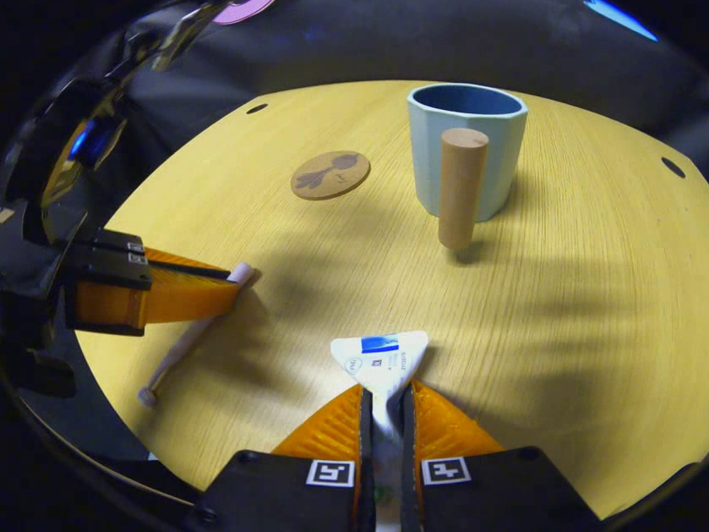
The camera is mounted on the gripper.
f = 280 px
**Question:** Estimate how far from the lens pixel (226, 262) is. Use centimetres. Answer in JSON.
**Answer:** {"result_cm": 23.9}

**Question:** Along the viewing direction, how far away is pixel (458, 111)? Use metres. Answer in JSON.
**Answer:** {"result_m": 0.176}

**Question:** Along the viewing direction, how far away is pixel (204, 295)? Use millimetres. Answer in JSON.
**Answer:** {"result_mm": 167}

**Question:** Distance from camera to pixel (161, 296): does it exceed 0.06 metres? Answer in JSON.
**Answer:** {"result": true}

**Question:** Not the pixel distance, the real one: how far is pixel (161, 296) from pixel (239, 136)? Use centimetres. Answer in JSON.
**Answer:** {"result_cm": 44.7}

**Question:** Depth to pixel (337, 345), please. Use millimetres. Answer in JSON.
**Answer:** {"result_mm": 148}

